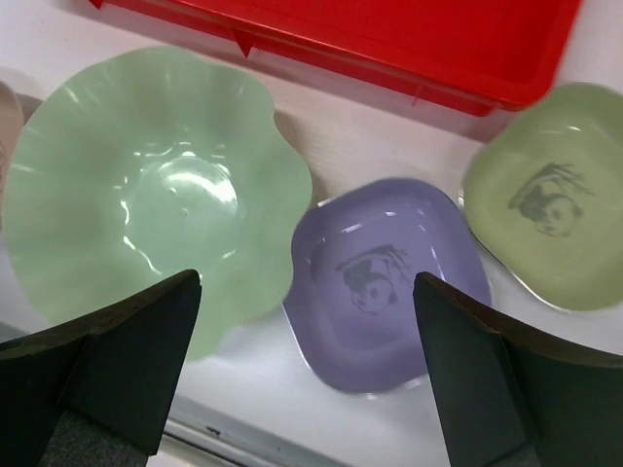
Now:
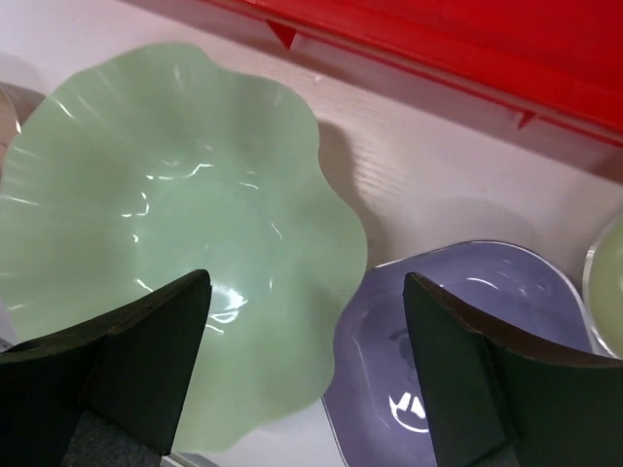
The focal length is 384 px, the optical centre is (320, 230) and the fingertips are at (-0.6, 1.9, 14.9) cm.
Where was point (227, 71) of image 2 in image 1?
[206, 63]
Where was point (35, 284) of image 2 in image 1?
[37, 241]
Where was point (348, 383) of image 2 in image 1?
[304, 295]
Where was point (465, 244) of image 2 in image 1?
[382, 183]
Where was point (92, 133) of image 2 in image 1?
[94, 118]
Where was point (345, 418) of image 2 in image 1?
[302, 324]
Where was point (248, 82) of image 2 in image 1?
[222, 71]
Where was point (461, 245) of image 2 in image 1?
[379, 184]
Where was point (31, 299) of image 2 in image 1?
[32, 253]
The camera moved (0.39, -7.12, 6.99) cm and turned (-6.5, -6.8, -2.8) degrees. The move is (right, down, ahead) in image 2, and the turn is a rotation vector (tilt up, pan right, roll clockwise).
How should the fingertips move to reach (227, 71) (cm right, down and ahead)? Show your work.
In image 1: (206, 63)
Lens distortion: small
With the camera's turn undone = (206, 63) rotated by (6.5, 6.8, 2.8) degrees = (259, 9)
Parallax in y = 9 − 71 = -62 px
Pixels from centre = 9 − 230 = -221 px
Depth = (focal length × move down − pixels from centre × move ahead) ÷ parallax = (384 × (-7.12) − (-221) × 6.99) ÷ (-62) = (-2734.08 − (-1544.79)) ÷ (-62) = -1189.29 ÷ (-62) = 19.2 cm
Right of the camera = (x − centre x) × depth ÷ focal length = (227 − 320) × 19.2 ÷ 384 = -4.6 cm
Down from the camera = (y − centre y) × depth ÷ focal length = (71 − 230) × 19.2 ÷ 384 = -7.9 cm
Offset = (right, down, depth) − fingertips = (-4.6, -7.9, 19.2) − (-0.6, 1.9, 14.9) = (-4.0, -9.8, 4.3) cm
Would the fingertips close on that exact spot? no
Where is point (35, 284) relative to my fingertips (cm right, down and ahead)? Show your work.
In image 1: (37, 241)
Lens distortion: small
With the camera's turn undone = (37, 241) rotated by (6.5, 6.8, 2.8) degrees = (102, 186)
Parallax in y = 186 − 284 = -98 px
Pixels from centre = 186 − 230 = -44 px
Depth = (focal length × move down − pixels from centre × move ahead) ÷ parallax = (384 × (-7.12) − (-44) × 6.99) ÷ (-98) = (-2734.08 − (-307.56)) ÷ (-98) = -2426.52 ÷ (-98) = 24.8 cm
Right of the camera ≈ -18.7 cm
Down from the camera ≈ 3.5 cm
Offset = (right, down, depth) − fingertips = (-18.7, 3.5, 24.8) − (-0.6, 1.9, 14.9) = (-18.1, 1.6, 9.9) cm
Would the fingertips close on that exact spot? no
